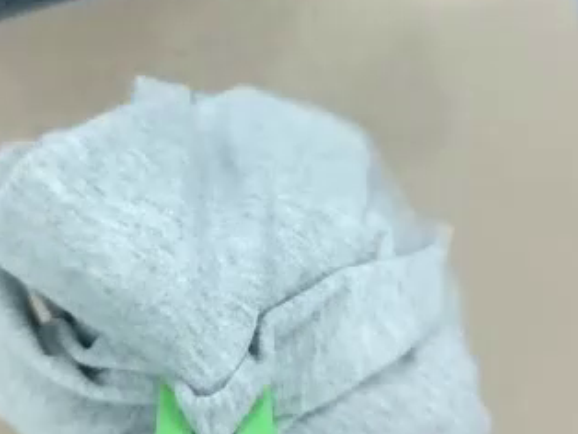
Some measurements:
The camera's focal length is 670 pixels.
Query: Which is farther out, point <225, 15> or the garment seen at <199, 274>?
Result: point <225, 15>
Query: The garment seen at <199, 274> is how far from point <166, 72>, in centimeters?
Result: 27.6 centimeters
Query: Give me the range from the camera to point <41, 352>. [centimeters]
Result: 13.4 centimeters
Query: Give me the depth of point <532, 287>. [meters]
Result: 0.387 meters
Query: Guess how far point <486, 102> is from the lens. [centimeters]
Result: 39.2 centimeters
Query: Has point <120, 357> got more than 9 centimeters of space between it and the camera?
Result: yes
